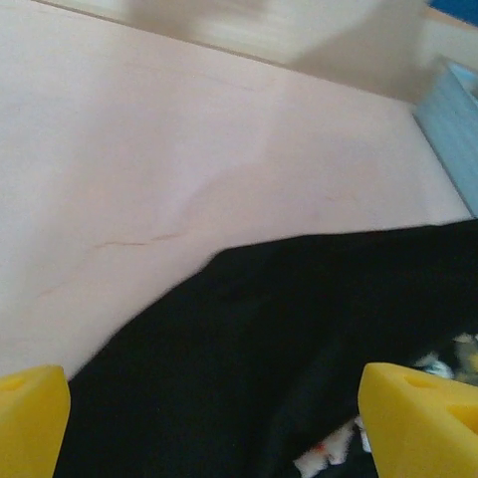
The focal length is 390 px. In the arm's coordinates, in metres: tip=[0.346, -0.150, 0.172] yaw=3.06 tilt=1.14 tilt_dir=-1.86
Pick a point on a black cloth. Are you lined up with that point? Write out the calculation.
Black cloth: pixel (237, 370)
Spot straight below the gripper: (102, 461)
Offset right in the picture ~ 0.072 m
Offset up in the picture ~ 0.052 m
Picture right, in the arm's axes = (cos(yaw), sin(yaw)) = (cos(3.06), sin(3.06)) = (-0.997, 0.082)
Picture up, in the arm's axes = (-sin(yaw), cos(yaw)) = (-0.082, -0.997)
Move = offset right * picture right + offset up * picture up = 0.072 * (-0.997, 0.082) + 0.052 * (-0.082, -0.997) = (-0.076, -0.046) m
Goal = tip + move = (0.346, -0.150) + (-0.076, -0.046) = (0.270, -0.196) m
Distance to move = sqrt((-0.076)**2 + (-0.046)**2) = 0.089 m
Lined up (within 0.02 m)? 0.089 >= 0.02, so no
